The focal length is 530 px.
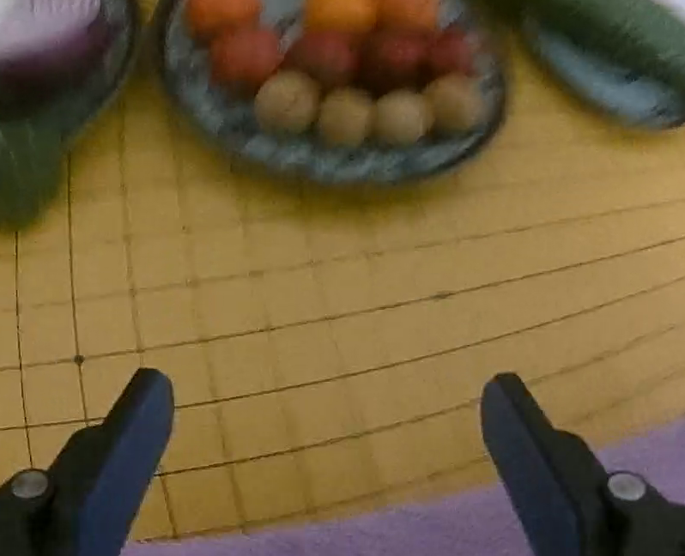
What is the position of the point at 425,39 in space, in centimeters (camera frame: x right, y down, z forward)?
(4.0, -11.1, 22.6)

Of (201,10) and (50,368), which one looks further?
(201,10)

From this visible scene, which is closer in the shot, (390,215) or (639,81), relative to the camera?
(390,215)

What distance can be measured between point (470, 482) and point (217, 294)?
0.398 feet

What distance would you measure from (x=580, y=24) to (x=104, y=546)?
316mm

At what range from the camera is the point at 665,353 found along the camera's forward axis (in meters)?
0.23

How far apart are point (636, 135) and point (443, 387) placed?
20.8cm

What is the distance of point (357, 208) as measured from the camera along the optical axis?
220mm

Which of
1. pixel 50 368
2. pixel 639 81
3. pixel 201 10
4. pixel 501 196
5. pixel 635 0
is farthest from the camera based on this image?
pixel 639 81

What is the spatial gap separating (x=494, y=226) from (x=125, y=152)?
0.547 feet

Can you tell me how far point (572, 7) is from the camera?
0.25 meters

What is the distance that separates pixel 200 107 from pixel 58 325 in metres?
0.10

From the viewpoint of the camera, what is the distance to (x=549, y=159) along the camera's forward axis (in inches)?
10.05

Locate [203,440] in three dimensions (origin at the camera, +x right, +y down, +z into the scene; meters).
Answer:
(-0.048, 0.058, 0.175)

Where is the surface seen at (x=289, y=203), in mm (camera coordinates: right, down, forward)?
(-22, -30, 215)

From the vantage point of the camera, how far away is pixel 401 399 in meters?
0.20

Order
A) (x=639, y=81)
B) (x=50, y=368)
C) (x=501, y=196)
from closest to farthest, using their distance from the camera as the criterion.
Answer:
(x=50, y=368), (x=501, y=196), (x=639, y=81)

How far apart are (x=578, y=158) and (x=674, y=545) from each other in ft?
0.80

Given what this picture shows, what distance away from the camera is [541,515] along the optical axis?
0.08 m

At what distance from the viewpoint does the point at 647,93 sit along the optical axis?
0.29 m

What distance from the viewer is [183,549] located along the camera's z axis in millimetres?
156

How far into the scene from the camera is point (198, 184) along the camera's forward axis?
20.9 centimetres

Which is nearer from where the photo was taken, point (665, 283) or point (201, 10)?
point (201, 10)
